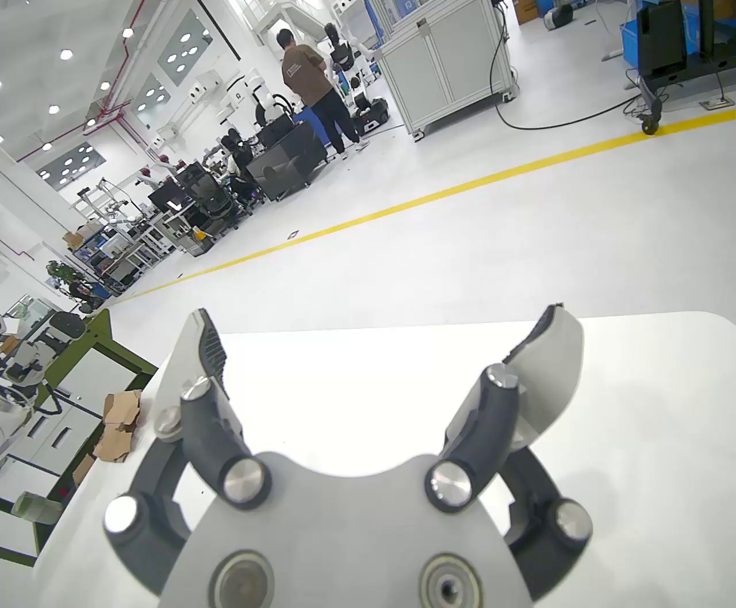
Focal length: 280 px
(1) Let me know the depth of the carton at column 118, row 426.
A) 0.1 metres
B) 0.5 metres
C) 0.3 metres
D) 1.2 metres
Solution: B) 0.5 metres
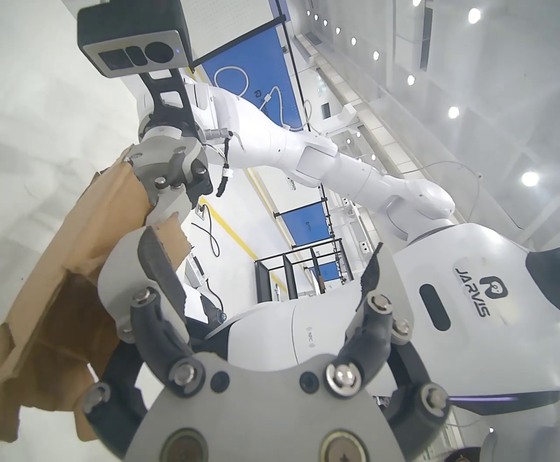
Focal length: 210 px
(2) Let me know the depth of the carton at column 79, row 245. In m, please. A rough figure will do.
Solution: 0.1 metres
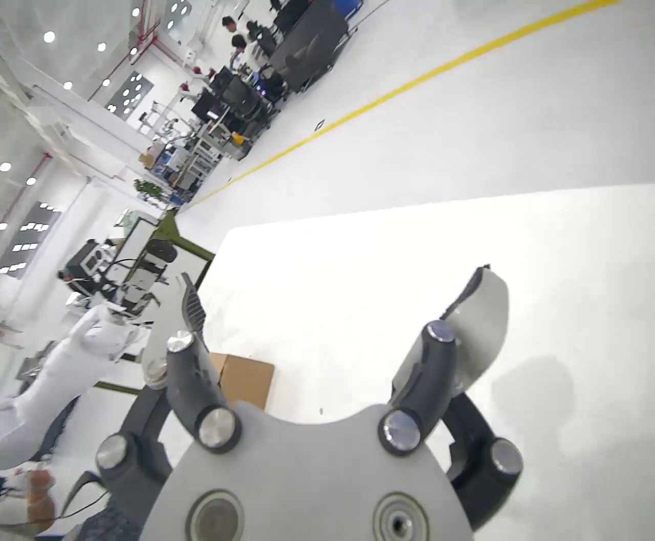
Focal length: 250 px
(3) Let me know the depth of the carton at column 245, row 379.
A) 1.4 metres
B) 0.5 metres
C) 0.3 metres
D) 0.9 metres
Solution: C) 0.3 metres
